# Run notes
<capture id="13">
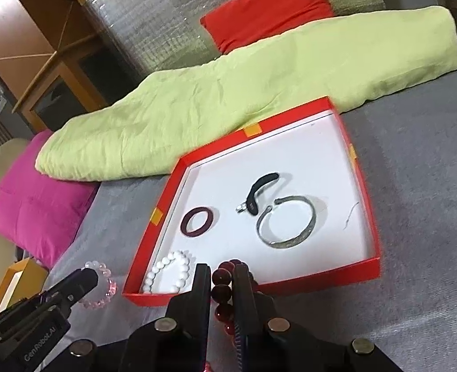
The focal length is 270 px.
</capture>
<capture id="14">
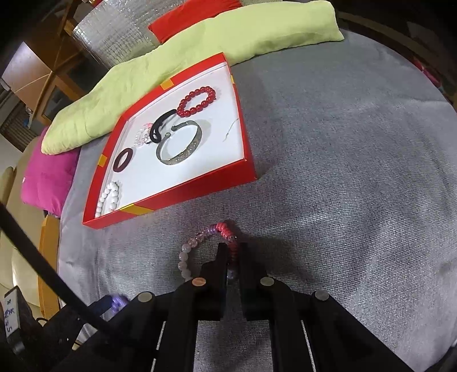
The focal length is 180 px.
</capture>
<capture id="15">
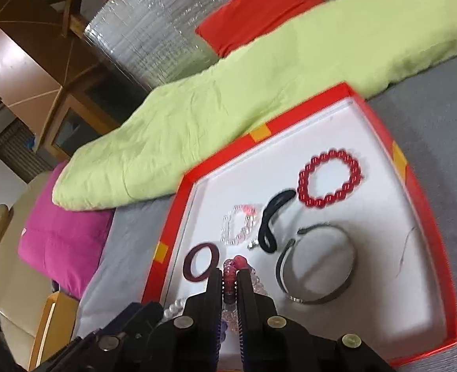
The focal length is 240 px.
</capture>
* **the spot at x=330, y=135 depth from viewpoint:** 9.4 in
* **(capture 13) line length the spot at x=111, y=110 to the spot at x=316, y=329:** 25.2 in
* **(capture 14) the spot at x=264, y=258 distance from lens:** 4.6 in
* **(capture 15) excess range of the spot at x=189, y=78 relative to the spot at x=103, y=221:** 3.4 in
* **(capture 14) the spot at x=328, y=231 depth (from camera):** 4.1 in
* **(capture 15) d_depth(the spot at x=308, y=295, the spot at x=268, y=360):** 3.3 in
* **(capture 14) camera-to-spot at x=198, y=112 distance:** 8.3 in
